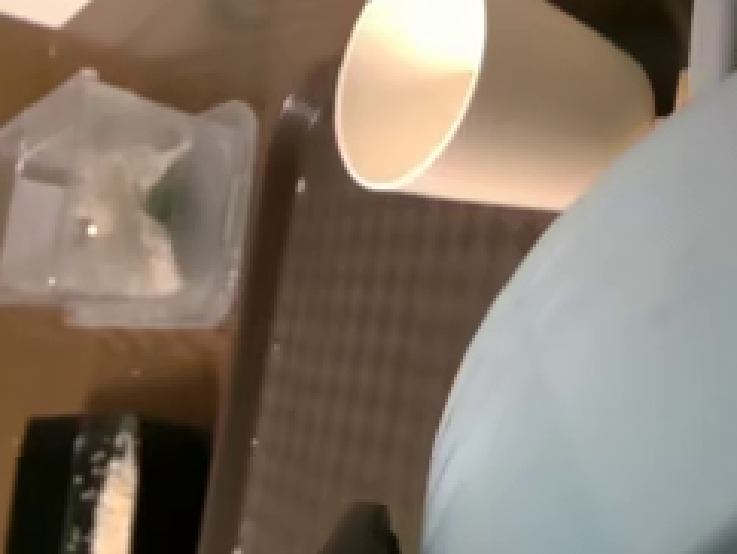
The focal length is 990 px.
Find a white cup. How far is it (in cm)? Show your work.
Location: (494, 101)
Edge pixels: (429, 194), (545, 4)
Size in pixels = sqrt((545 - 429)**2 + (194 - 4)**2) = 223 px
True size ~ 6.5 cm
Distance = focal length * true size / size in pixels = 990 * 6.5 / 223 = 28.9 cm
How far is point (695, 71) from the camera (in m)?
0.183
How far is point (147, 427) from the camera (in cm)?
56.2
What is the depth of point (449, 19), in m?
0.311
